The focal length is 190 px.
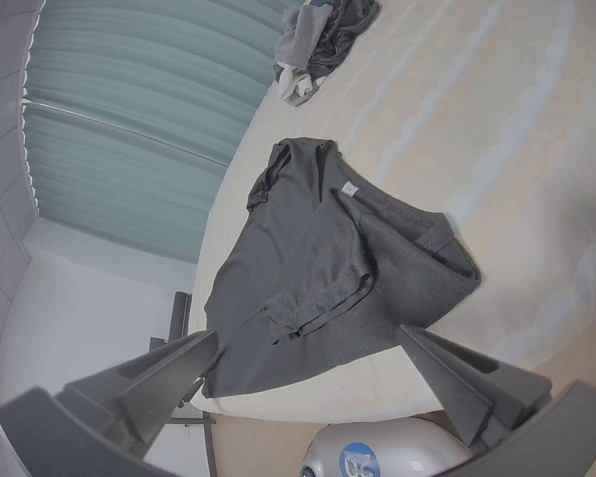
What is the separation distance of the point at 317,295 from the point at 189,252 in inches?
107.02

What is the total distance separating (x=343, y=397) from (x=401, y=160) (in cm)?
19.2

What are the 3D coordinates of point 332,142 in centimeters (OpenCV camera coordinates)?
(4.2, -11.9, 22.2)

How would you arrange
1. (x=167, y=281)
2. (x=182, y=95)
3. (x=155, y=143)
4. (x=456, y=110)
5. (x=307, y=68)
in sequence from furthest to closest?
(x=167, y=281)
(x=155, y=143)
(x=182, y=95)
(x=307, y=68)
(x=456, y=110)

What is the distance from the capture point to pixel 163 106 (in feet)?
3.859

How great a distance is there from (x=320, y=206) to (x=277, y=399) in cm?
22.2

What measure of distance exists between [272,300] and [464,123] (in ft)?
0.829

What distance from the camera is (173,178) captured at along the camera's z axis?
1653 mm

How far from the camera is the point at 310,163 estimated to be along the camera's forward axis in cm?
25.6

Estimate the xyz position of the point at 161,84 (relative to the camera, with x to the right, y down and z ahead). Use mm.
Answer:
(-1060, -1179, 1051)

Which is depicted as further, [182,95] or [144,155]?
[144,155]

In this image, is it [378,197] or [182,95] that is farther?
[182,95]

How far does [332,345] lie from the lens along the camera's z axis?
0.138 meters

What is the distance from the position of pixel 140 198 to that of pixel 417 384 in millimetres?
2422

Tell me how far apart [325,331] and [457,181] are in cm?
14.3

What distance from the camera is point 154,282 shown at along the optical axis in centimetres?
209.5

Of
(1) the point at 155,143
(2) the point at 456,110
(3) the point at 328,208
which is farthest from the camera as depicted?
(1) the point at 155,143

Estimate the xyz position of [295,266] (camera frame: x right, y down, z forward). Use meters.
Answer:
(-0.003, 0.031, 0.212)

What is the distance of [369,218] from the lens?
0.135m

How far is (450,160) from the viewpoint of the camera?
100 millimetres

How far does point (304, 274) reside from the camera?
0.191 meters

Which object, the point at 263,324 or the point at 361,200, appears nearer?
the point at 361,200

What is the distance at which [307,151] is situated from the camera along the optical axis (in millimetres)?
271
